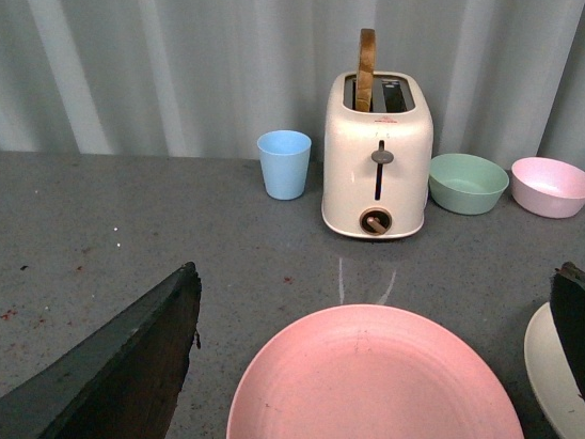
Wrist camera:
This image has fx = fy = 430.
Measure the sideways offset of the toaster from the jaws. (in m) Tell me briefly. Around 0.038 m right.
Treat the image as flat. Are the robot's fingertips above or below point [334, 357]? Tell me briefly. The robot's fingertips appear above point [334, 357] in the image.
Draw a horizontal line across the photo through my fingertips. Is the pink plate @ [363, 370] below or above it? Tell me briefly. In the photo, the pink plate @ [363, 370] is below the fingertips.
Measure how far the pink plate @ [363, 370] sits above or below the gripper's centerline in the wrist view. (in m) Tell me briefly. Should be 0.278 m down.
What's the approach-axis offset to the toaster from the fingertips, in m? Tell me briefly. About 0.360 m.
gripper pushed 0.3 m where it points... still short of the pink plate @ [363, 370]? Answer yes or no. No
